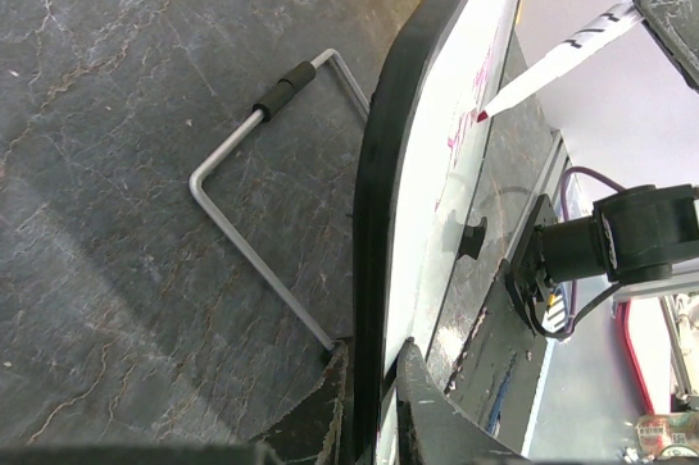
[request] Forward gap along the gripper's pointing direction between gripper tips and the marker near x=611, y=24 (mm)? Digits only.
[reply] 104
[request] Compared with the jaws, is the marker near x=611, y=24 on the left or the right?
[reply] right
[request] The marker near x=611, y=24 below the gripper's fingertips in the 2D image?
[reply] no
